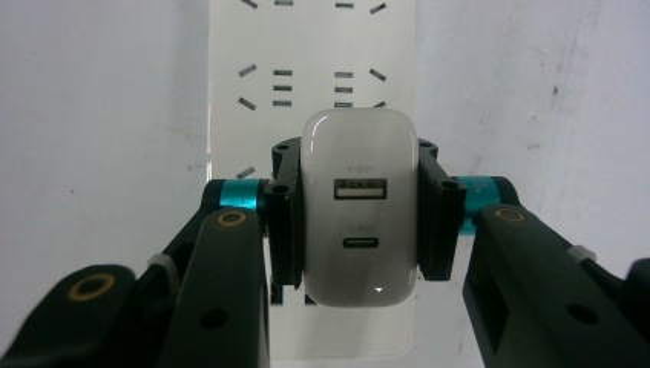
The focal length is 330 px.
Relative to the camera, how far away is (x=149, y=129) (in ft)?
0.53

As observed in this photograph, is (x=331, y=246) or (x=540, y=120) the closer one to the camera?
(x=331, y=246)

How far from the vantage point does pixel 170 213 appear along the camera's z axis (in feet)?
0.53

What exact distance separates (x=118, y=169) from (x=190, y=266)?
125mm

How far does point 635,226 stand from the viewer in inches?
7.00

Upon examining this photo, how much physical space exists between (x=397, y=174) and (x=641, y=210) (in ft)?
0.57

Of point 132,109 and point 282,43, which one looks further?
point 132,109

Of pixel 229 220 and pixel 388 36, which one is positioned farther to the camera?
pixel 388 36

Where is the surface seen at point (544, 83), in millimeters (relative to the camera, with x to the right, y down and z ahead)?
(117, -53, 175)

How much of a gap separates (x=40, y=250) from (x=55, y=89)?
0.253 feet

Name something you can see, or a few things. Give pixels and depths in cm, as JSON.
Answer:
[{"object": "white charger", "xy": [359, 207], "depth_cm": 9.4}]

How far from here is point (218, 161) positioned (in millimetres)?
134

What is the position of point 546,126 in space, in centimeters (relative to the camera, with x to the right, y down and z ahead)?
(11.7, -3.0, 17.5)

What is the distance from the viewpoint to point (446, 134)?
17.1 centimetres

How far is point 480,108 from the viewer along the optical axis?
0.17 m

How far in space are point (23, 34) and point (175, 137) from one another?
86 millimetres

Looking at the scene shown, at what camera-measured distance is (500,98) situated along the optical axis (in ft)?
0.57

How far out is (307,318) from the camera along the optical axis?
13.6 cm
